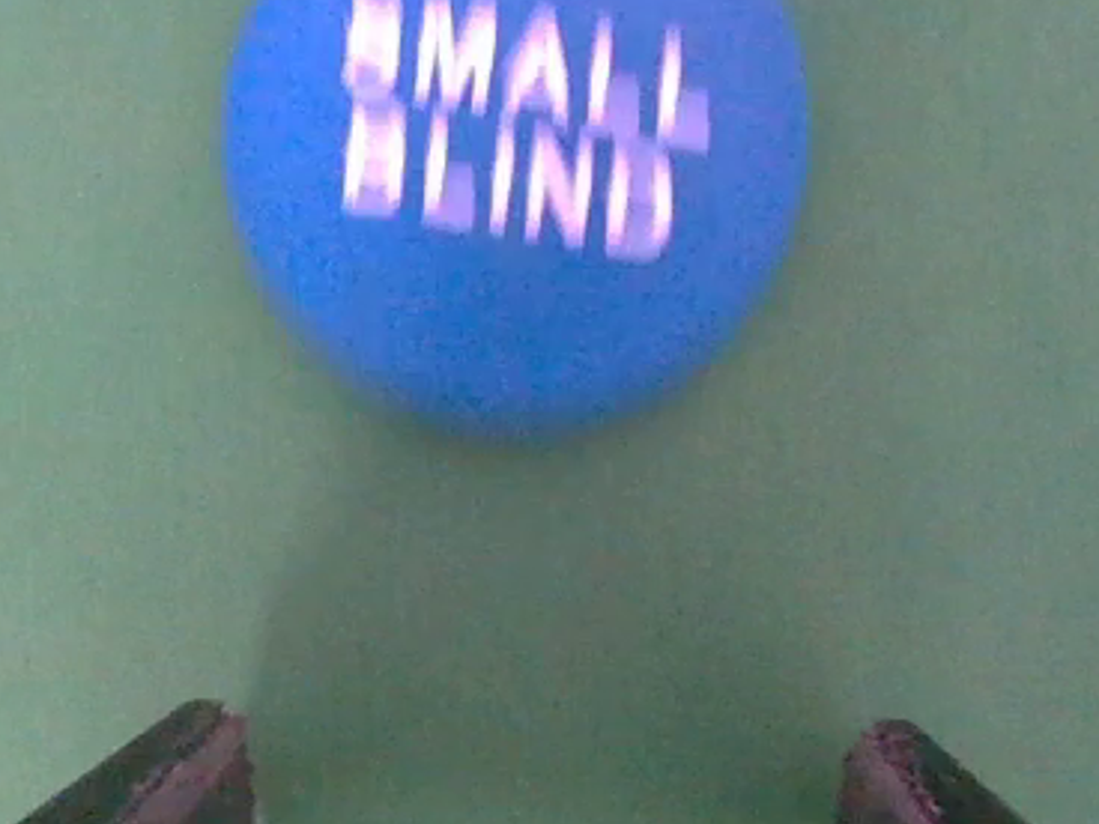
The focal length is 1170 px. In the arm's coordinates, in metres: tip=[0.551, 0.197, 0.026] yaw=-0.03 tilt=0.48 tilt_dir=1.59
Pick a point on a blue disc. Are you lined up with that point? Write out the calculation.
Blue disc: pixel (521, 97)
Going straight down, the gripper lands at: (560, 757)
Offset right in the image: about -0.003 m
Offset up in the image: about 0.055 m
Image right, in the arm's axes = (cos(yaw), sin(yaw)) = (cos(-0.03), sin(-0.03)) = (1.000, -0.030)
Image up, in the arm's axes = (-sin(yaw), cos(yaw)) = (0.030, 1.000)
Move = offset right * image right + offset up * image up = -0.003 * (1.000, -0.030) + 0.055 * (0.030, 1.000) = (-0.001, 0.055) m
Goal = tip + move = (0.551, 0.197) + (-0.001, 0.055) = (0.550, 0.252) m
Length of the move = sqrt((-0.001)^2 + 0.055^2) = 0.055 m
Lined up (within 0.02 m)? 0.055 >= 0.02, so no
